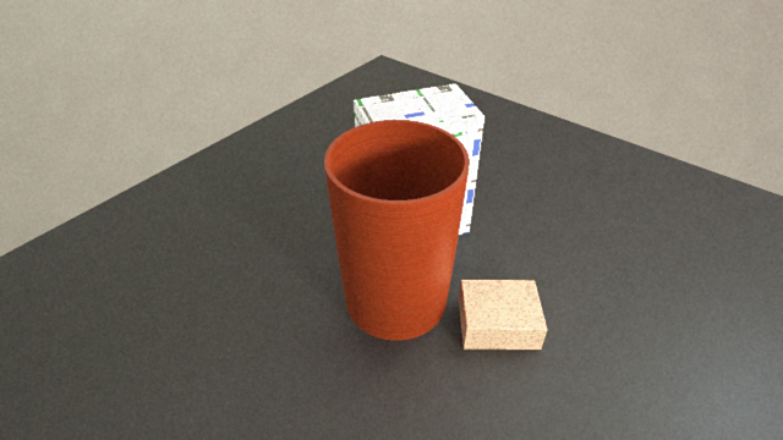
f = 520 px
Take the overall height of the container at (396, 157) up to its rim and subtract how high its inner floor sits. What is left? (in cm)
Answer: 15.2
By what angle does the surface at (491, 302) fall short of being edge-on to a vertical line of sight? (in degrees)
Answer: 90
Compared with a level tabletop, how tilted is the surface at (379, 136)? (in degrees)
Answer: 89
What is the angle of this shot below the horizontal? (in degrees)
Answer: 42
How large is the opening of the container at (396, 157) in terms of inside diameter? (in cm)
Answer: 9.7
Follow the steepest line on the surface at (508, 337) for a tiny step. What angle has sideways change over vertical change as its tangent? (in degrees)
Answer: 0
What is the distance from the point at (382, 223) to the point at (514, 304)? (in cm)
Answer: 15.7
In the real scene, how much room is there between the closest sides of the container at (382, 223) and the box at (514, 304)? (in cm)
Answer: 1.0
